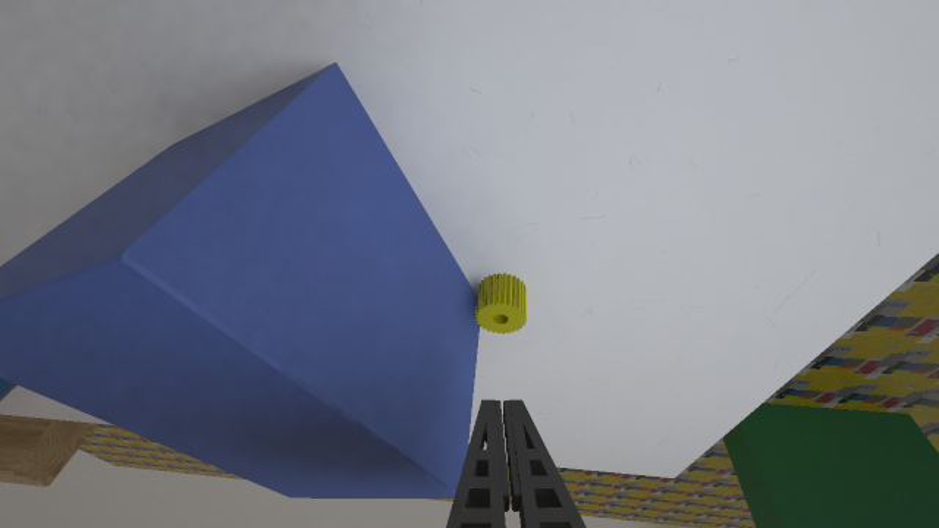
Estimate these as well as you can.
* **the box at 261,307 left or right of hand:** left
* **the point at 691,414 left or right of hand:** right
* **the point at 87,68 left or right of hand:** left
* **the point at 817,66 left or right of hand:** right
